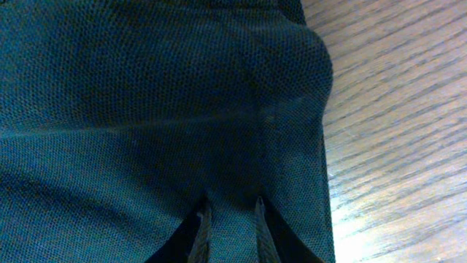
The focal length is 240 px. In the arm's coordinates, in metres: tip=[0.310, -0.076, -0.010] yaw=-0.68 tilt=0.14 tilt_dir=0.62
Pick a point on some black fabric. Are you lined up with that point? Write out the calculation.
Black fabric: pixel (164, 95)
Going straight down, the gripper lands at: (230, 217)
Error right in the image: about -0.022 m
Error up in the image: about 0.049 m
Image right, in the arm's axes = (cos(yaw), sin(yaw)) = (cos(-0.68), sin(-0.68)) = (0.778, -0.629)
Image up, in the arm's axes = (-sin(yaw), cos(yaw)) = (0.629, 0.778)
Move = error right * image right + error up * image up = -0.022 * (0.778, -0.629) + 0.049 * (0.629, 0.778) = (0.014, 0.052) m
Goal = tip + move = (0.310, -0.076) + (0.014, 0.052) = (0.324, -0.024) m
Distance to move = sqrt(0.014^2 + 0.052^2) = 0.054 m
Lined up (within 0.02 m)? 0.054 >= 0.02, so no
